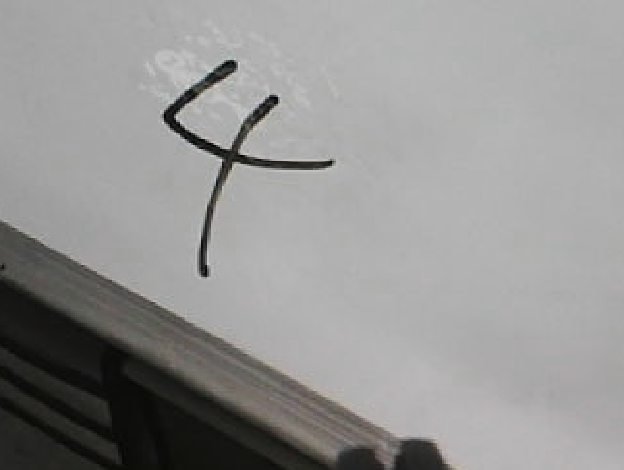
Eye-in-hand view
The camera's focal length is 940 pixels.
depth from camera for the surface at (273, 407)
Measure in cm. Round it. The depth is 33cm.
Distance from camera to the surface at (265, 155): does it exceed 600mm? No.
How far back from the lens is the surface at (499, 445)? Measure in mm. It's 292mm away.
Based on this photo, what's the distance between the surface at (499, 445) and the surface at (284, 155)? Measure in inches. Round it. I get 5in.
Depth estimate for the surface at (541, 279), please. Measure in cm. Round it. Approximately 28cm.
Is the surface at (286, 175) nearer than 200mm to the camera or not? No.
